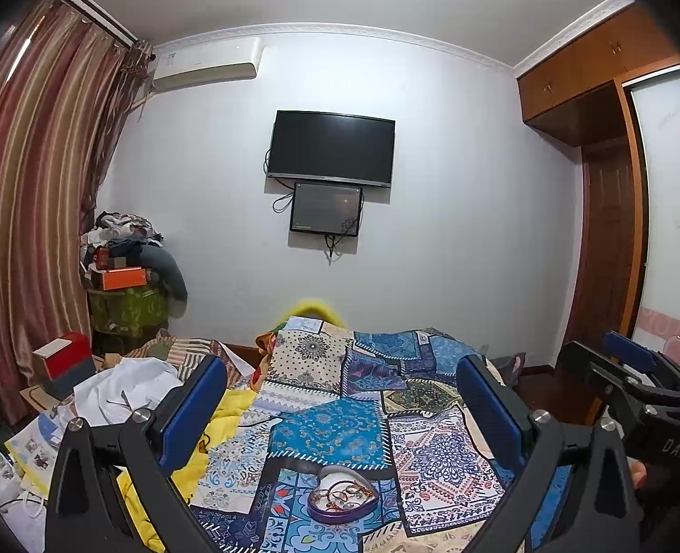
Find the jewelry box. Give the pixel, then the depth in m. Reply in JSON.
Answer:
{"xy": [344, 501], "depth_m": 0.292}

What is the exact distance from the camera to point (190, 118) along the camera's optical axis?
58.73 inches

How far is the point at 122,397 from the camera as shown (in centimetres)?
55.7

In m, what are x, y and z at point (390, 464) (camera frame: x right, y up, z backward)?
(0.088, -0.332, -0.399)

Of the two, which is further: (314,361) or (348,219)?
(348,219)

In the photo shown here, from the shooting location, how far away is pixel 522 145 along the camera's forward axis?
62.06 inches

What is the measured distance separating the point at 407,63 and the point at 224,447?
7.271ft

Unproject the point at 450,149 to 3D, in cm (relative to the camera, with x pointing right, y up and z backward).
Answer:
(72.5, 84.2, -157.8)

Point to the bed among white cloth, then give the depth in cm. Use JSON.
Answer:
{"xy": [122, 389], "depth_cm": 58.4}

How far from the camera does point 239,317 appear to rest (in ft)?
5.591

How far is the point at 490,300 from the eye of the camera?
1741mm

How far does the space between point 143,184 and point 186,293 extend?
88.0 centimetres

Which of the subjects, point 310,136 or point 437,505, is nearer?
point 437,505

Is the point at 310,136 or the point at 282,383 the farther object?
the point at 310,136

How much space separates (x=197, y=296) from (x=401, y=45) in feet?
7.551

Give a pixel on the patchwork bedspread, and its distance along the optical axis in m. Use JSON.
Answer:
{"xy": [332, 430], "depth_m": 0.481}

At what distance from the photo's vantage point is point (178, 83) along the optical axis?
4.633 feet

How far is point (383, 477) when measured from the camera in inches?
14.39

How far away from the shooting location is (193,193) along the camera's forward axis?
1572 mm

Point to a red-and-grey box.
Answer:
[64,362]

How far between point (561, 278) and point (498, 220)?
84.7 centimetres
